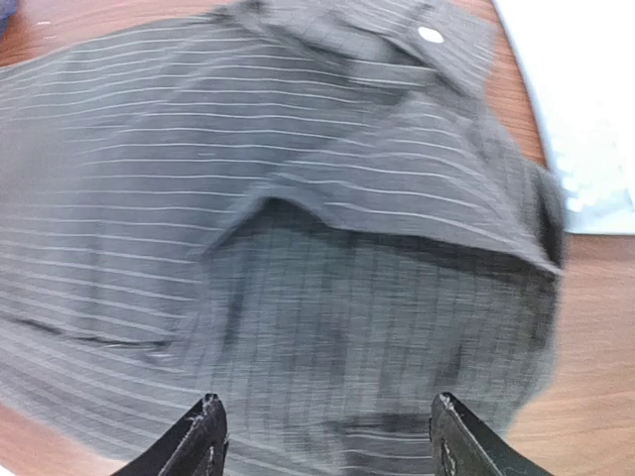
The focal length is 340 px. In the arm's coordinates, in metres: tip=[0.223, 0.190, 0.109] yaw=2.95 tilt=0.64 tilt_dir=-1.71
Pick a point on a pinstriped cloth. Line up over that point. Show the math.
Pinstriped cloth: pixel (272, 207)
Going straight down, the gripper lands at: (334, 367)
Gap right in the picture ≈ -0.037 m
Gap up in the picture ≈ 0.098 m
Picture right, in the arm's axes = (cos(yaw), sin(yaw)) = (cos(2.95), sin(2.95)) = (-0.982, 0.190)
Picture up, in the arm's axes = (-sin(yaw), cos(yaw)) = (-0.190, -0.982)
Move = gap right × picture right + gap up × picture up = -0.037 × (-0.982, 0.190) + 0.098 × (-0.190, -0.982) = (0.018, -0.103) m
New position = tip + move = (0.223, 0.190) + (0.018, -0.103) = (0.241, 0.087) m
Length of the move = √(0.018² + (-0.103)²) = 0.105 m
Lined up before moving (within 0.02 m)? 0.105 ≥ 0.02, so no
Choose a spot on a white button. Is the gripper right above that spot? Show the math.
White button: pixel (431, 35)
Going straight down, the gripper lands at: (334, 367)
Gap right in the picture ≈ 0.078 m
Gap up in the picture ≈ 0.222 m
Picture right, in the arm's axes = (cos(yaw), sin(yaw)) = (cos(2.95), sin(2.95)) = (-0.982, 0.190)
Picture up, in the arm's axes = (-sin(yaw), cos(yaw)) = (-0.190, -0.982)
Move = gap right × picture right + gap up × picture up = 0.078 × (-0.982, 0.190) + 0.222 × (-0.190, -0.982) = (-0.119, -0.203) m
New position = tip + move = (0.223, 0.190) + (-0.119, -0.203) = (0.104, -0.013) m
Length of the move = √((-0.119)² + (-0.203)²) = 0.235 m
Lined up (within 0.02 m)? 0.235 ≥ 0.02, so no
